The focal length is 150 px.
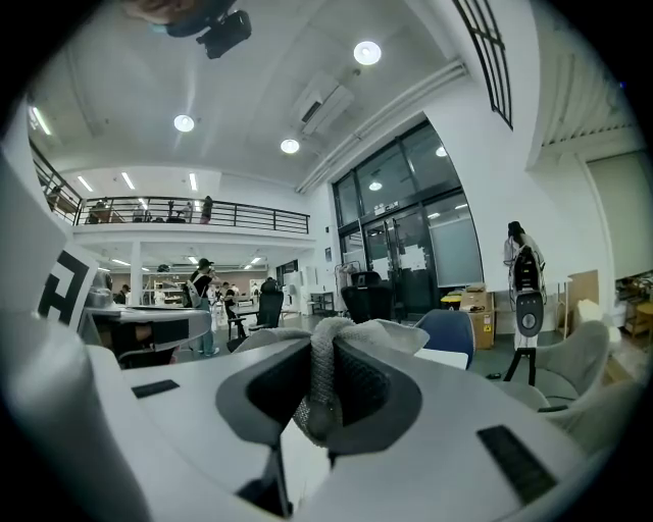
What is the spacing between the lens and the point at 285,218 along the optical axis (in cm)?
496.2

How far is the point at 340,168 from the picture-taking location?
415.8 centimetres

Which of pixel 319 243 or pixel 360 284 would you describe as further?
pixel 319 243

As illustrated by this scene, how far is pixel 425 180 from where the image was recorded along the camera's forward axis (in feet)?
8.739

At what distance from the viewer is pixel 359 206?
413.9 cm

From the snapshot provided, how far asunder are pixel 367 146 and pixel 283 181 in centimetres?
309.0

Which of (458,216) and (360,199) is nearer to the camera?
(458,216)

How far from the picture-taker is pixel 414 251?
2.969 meters

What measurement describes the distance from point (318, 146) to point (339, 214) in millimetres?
2378

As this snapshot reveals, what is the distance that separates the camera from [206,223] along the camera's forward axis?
354.7 cm

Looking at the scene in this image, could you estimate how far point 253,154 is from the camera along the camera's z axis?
4230 millimetres

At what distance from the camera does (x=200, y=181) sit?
4.619 metres

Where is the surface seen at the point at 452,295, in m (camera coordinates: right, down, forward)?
(2.368, 0.569, 2.298)

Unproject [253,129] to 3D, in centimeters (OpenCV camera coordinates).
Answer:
(-203.5, -393.7, 341.9)

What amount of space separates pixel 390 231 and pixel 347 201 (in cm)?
184.5

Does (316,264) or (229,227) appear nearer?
(229,227)

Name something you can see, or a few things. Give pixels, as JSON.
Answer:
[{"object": "grey knitted cloth", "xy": [324, 377]}]

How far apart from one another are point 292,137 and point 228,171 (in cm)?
230.7
